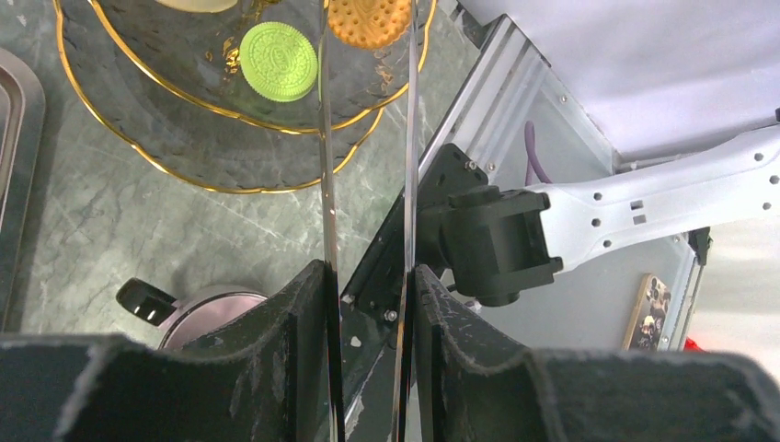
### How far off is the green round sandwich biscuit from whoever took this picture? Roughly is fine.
approximately 9 in

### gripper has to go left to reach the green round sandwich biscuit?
yep

